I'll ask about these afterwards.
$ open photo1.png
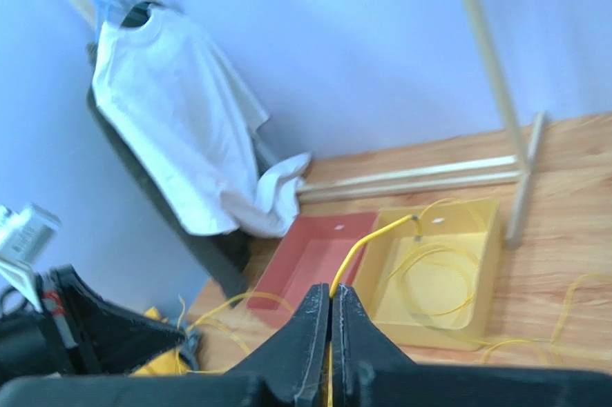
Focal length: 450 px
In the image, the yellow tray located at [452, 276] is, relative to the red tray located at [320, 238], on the right.
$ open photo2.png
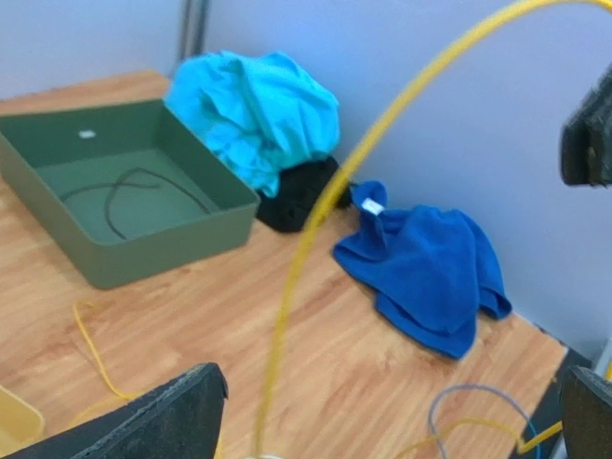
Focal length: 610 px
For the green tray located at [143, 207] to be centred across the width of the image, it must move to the right.
